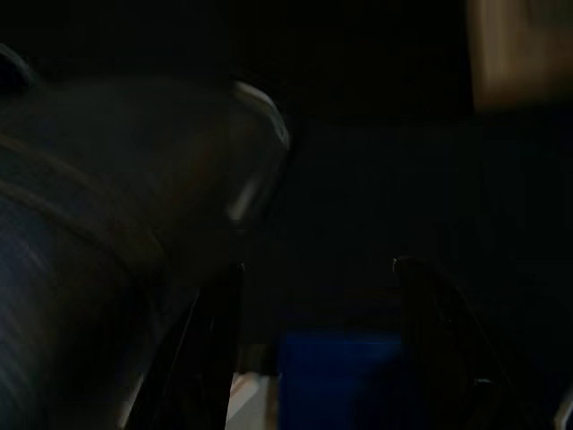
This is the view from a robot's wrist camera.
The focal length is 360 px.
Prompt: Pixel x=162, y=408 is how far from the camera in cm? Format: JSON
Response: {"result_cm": 6.5}

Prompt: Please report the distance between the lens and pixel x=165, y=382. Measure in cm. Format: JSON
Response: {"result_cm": 6.7}

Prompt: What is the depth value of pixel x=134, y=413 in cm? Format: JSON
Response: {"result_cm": 6.3}

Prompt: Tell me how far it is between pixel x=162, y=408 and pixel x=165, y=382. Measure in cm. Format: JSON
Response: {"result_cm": 0.4}

